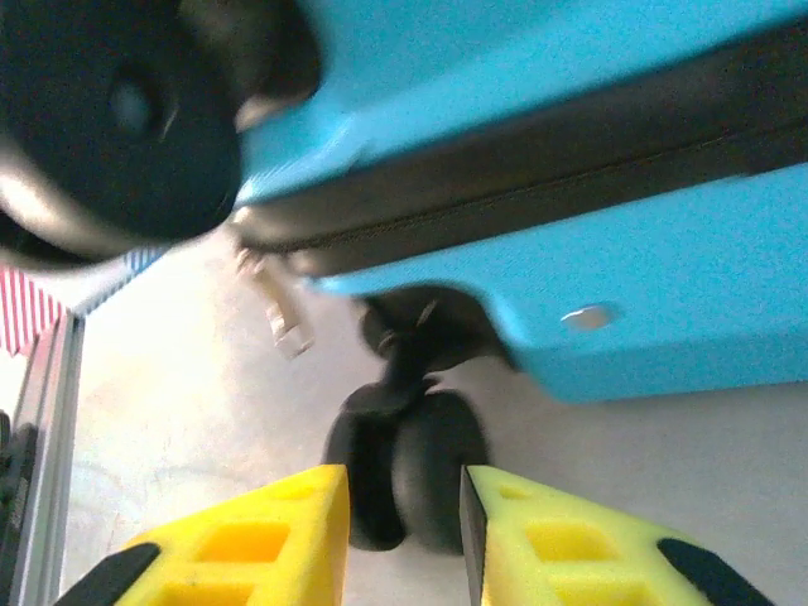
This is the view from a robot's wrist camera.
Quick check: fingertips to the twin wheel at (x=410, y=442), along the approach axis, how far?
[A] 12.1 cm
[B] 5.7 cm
B

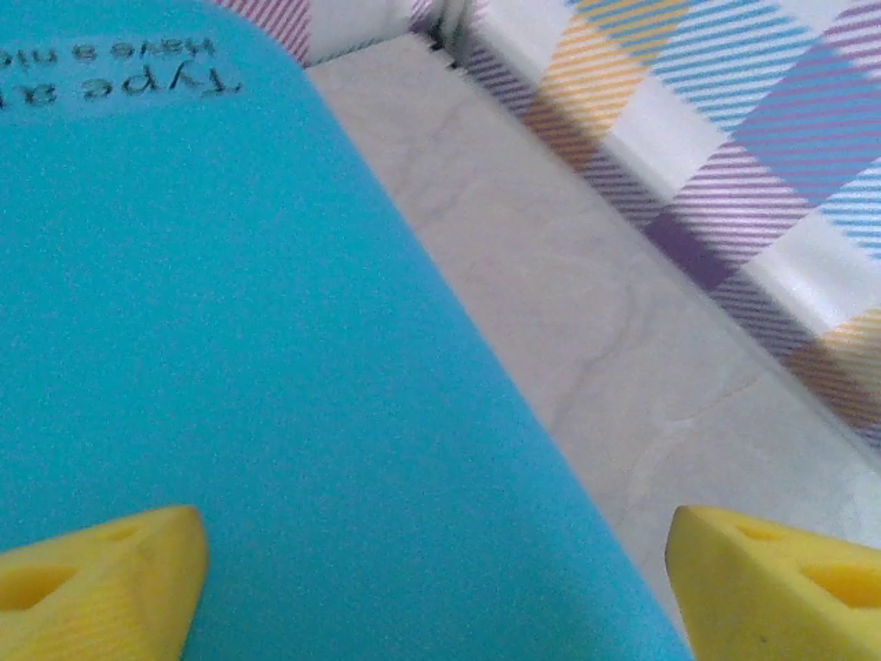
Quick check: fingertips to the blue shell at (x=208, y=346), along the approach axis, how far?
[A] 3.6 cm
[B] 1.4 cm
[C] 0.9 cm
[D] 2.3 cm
A

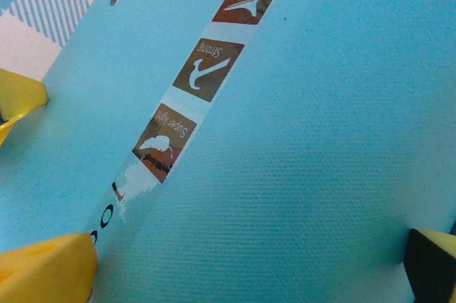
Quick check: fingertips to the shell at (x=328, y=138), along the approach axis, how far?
1.0 cm

